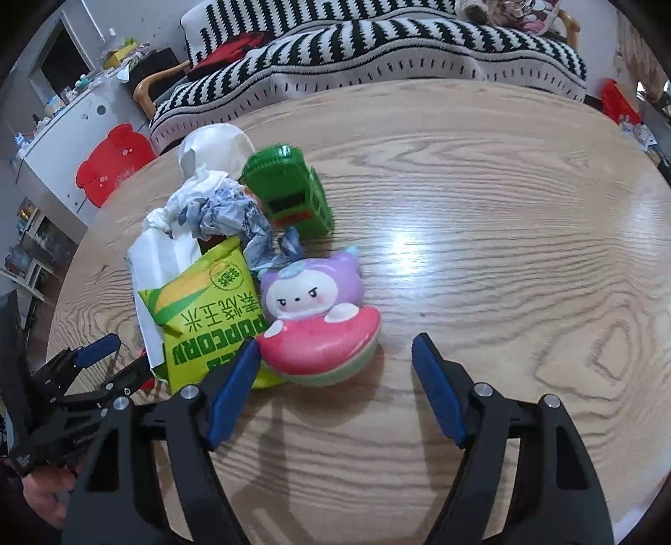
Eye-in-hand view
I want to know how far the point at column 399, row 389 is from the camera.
The depth of the point at column 399, row 389 is 0.12 metres.
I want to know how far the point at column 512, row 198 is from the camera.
The depth of the point at column 512, row 198 is 0.15 metres.
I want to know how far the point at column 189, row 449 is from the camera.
The depth of the point at column 189, row 449 is 0.05 metres.
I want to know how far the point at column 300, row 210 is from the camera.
The depth of the point at column 300, row 210 is 0.14 metres.
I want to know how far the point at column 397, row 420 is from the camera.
The depth of the point at column 397, row 420 is 0.11 metres.
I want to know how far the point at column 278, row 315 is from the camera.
The depth of the point at column 278, row 315 is 0.12 metres.
